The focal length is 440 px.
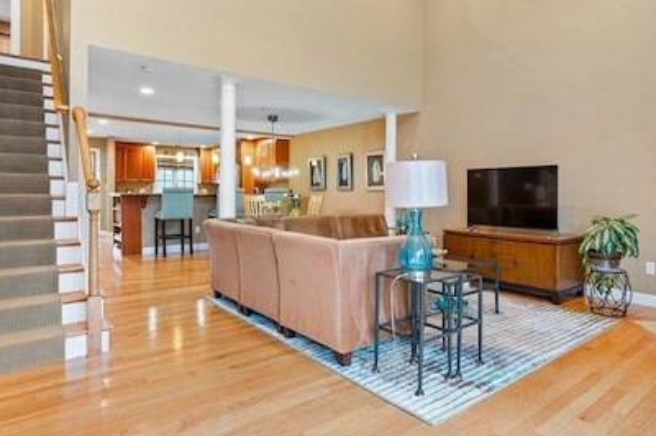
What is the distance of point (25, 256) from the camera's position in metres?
3.66

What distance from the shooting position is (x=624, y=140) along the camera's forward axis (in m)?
3.98

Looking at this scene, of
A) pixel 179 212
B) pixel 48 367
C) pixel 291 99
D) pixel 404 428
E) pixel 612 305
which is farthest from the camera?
pixel 179 212

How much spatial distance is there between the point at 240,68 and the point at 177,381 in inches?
131

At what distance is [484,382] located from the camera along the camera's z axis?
2.53 m

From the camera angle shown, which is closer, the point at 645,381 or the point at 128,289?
the point at 645,381

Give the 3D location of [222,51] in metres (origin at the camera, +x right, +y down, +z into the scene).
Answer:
(-1.07, -1.77, 4.81)

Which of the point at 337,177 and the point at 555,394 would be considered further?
the point at 337,177

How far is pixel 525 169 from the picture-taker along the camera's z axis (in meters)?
4.64

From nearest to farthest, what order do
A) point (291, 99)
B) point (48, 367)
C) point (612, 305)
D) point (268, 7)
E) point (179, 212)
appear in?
1. point (48, 367)
2. point (612, 305)
3. point (268, 7)
4. point (291, 99)
5. point (179, 212)

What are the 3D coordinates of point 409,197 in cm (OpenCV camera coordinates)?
(49, -13, 255)

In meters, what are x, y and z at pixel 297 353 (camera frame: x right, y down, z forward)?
(-0.18, 0.92, 3.18)

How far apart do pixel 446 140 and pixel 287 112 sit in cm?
262

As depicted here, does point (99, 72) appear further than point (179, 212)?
No

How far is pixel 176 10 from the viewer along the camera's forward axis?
14.9ft

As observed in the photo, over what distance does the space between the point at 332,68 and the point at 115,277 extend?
377 centimetres

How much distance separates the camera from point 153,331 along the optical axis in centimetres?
382

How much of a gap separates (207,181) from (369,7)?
8.22 metres

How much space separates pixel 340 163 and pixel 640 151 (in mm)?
5426

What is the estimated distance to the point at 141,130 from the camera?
9619 millimetres

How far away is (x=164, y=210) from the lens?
7764 mm

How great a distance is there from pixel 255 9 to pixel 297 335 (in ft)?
11.7

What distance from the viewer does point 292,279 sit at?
3297mm
